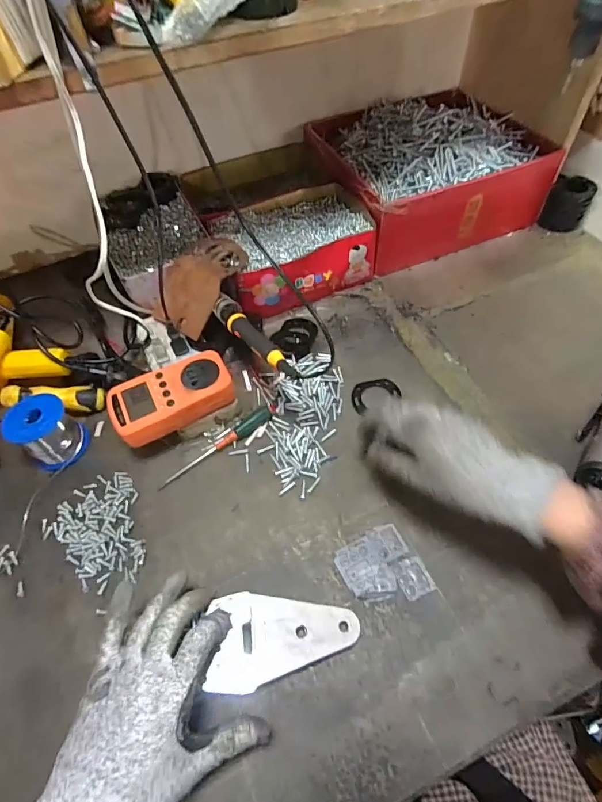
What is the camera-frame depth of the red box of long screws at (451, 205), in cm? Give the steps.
Opposite edges: (304, 127), (565, 153)
True size parallel to the image plane ≈ 42.4 cm
Apparent size = √((565 − 304)² + (153 − 127)²) = 262 px
Focal length ≈ 420 px
Distance = focal length × true size ÷ apparent size = 420 × 42.4 ÷ 262 = 68.0 cm
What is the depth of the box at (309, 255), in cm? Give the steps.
Opposite edges: (237, 276), (375, 230)
True size parallel to the image plane ≈ 21.1 cm
Apparent size = √((375 − 237)² + (276 − 230)²) = 145 px
Distance = focal length × true size ÷ apparent size = 420 × 21.1 ÷ 145 = 61.1 cm
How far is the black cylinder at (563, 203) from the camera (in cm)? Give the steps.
Opposite edges: (580, 175), (555, 232)
True size parallel to the image plane ≈ 9.7 cm
Apparent size = √((580 − 555)² + (232 − 175)²) = 62 px
Distance = focal length × true size ÷ apparent size = 420 × 9.7 ÷ 62 = 65.7 cm
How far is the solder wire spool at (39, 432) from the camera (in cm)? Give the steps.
Opposite edges: (8, 408), (79, 459)
True size parallel to the image plane ≈ 9.7 cm
Apparent size = √((79 − 8)² + (459 − 408)²) = 87 px
Distance = focal length × true size ÷ apparent size = 420 × 9.7 ÷ 87 = 46.8 cm
